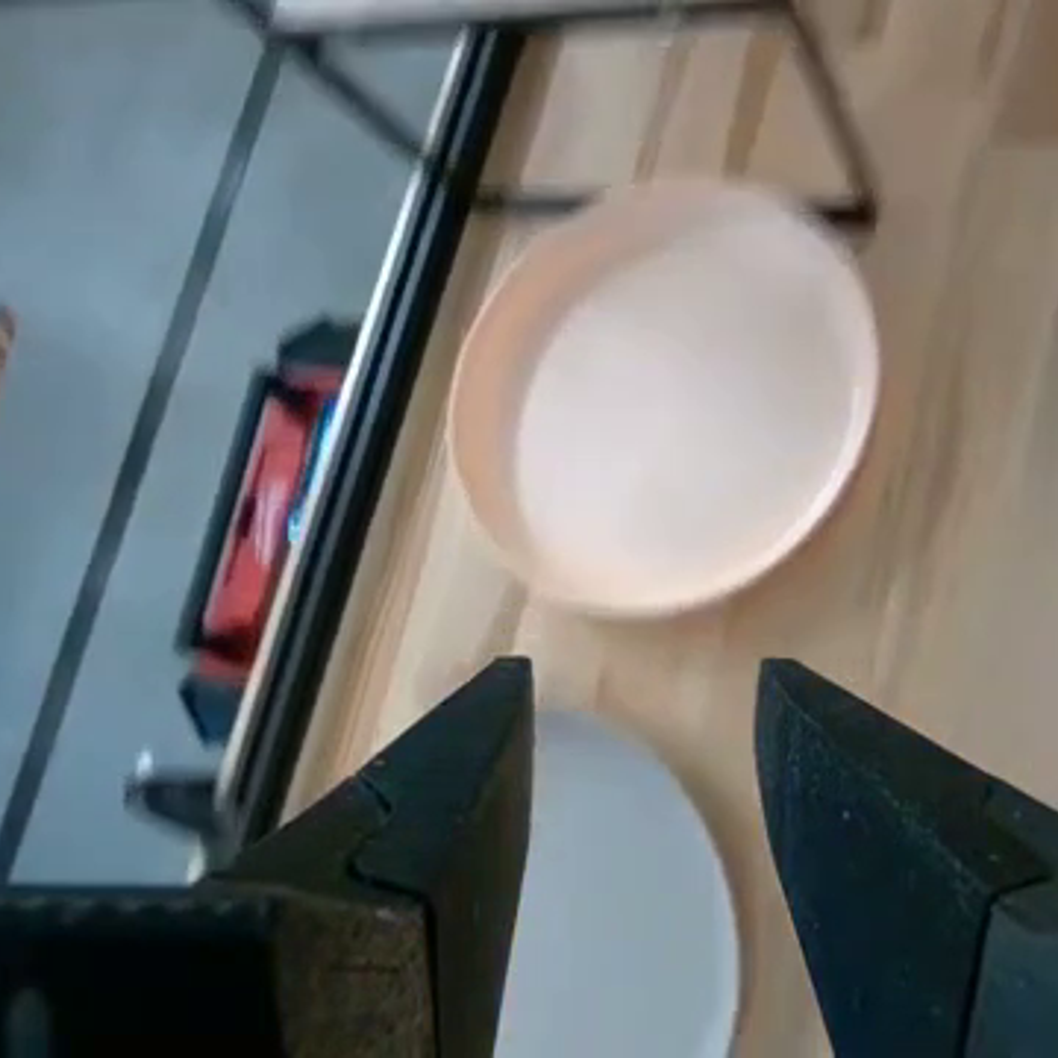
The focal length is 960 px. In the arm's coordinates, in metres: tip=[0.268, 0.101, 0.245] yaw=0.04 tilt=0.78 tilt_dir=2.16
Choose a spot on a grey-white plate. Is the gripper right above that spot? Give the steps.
Grey-white plate: at (624, 880)
Going straight down, the gripper lands at: (945, 784)
Offset right in the image ≈ -0.120 m
Offset up in the image ≈ -0.032 m
Image right, in the arm's axes = (cos(yaw), sin(yaw)) = (cos(0.04), sin(0.04)) = (0.999, 0.040)
Image up, in the arm's axes = (-sin(yaw), cos(yaw)) = (-0.040, 0.999)
Move = offset right * image right + offset up * image up = -0.120 * (0.999, 0.040) + (-0.032) * (-0.040, 0.999) = (-0.119, -0.037) m
New position = tip + move = (0.268, 0.101) + (-0.119, -0.037) = (0.149, 0.064) m
Distance to move = sqrt((-0.119)^2 + (-0.037)^2) = 0.125 m
Lined up (within 0.02 m)? 0.125 >= 0.02, so no
